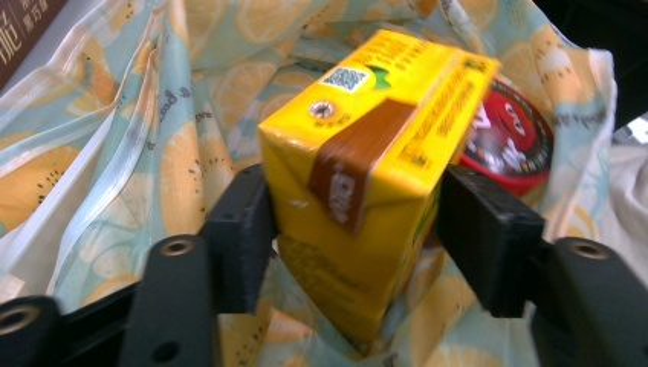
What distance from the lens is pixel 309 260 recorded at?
0.297ft

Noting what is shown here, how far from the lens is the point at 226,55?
15.4 centimetres

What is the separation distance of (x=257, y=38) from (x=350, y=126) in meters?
0.103

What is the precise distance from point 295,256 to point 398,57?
0.064 metres

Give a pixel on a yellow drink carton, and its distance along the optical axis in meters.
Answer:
(367, 153), 0.068 meters

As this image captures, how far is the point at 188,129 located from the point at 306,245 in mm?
47

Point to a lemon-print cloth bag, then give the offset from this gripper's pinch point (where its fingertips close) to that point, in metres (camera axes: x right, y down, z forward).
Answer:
[138,153], offset (-0.077, -0.013, 0.007)

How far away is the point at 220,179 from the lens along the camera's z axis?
110 mm

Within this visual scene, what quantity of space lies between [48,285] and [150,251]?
0.072 meters

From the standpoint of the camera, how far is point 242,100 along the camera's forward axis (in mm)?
195

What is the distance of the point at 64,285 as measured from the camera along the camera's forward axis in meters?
0.095

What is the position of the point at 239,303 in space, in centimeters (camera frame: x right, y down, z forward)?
(-1.8, 2.5, 7.0)

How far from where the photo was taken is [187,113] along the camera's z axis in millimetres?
95

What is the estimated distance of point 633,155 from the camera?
0.901ft

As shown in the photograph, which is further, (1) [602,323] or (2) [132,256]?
(2) [132,256]

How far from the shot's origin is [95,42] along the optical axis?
13.9cm

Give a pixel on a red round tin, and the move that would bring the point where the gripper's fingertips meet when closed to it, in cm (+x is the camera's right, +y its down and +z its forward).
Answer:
(512,130), offset (7.4, -2.5, 3.4)

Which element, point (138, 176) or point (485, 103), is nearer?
point (138, 176)

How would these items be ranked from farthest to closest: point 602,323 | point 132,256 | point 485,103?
point 485,103
point 132,256
point 602,323

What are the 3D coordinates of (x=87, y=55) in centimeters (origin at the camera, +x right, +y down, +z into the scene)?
(-9.9, -5.4, 13.8)
